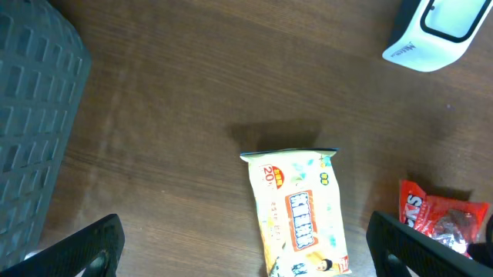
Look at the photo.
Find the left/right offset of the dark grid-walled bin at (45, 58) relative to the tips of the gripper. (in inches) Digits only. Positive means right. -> -7.6
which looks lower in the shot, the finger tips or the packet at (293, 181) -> the finger tips
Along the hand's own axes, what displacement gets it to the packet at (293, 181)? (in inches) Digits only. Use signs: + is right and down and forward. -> +2.5, +5.1, +8.3
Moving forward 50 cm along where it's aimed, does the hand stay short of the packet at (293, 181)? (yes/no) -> no
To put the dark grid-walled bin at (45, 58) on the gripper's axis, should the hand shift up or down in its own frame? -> up
